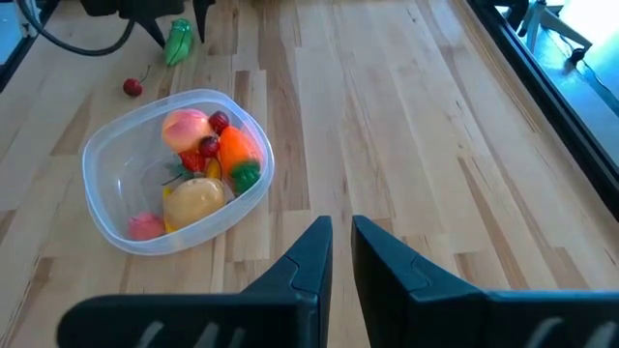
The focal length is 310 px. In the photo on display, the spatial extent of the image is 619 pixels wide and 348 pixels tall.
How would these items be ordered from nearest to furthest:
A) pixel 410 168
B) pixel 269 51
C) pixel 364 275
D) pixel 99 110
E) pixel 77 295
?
pixel 364 275 → pixel 77 295 → pixel 410 168 → pixel 99 110 → pixel 269 51

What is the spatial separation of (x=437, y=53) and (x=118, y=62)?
48.7cm

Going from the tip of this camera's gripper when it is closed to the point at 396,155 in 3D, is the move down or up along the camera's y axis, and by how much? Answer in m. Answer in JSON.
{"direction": "up", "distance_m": 0.043}

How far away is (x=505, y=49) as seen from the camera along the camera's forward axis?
1.597 ft

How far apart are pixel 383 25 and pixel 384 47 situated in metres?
0.062

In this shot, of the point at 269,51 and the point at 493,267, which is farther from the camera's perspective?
the point at 269,51

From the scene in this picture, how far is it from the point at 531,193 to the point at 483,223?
0.075m

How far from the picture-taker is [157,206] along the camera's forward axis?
1.070ft

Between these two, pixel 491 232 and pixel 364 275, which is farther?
pixel 491 232

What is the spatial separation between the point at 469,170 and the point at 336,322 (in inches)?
8.96

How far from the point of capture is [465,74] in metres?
0.458

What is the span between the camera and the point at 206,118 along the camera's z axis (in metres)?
0.349

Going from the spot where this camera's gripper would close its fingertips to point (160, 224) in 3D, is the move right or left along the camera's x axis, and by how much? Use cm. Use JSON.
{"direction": "left", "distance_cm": 15.7}

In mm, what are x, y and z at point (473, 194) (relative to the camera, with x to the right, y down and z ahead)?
(176, 21, 343)

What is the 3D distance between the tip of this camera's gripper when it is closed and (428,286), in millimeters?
50

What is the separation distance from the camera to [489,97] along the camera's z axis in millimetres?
432

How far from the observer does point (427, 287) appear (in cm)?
6.0

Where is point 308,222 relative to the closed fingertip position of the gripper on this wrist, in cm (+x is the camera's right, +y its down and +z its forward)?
(-1.6, 3.0, 21.3)

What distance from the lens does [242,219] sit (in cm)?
32.2

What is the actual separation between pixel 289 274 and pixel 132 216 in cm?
31.2

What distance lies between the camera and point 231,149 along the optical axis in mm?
329

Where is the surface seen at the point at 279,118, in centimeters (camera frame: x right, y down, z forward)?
(-4.4, -7.4, 40.4)

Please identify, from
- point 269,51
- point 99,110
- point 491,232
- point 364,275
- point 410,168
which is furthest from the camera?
point 269,51

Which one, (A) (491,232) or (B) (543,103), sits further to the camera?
(B) (543,103)

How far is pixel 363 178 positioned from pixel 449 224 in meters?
0.102

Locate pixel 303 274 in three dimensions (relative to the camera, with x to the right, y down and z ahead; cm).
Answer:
(-0.2, 2.0, 6.5)

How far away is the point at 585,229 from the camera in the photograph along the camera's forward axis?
32.2 cm
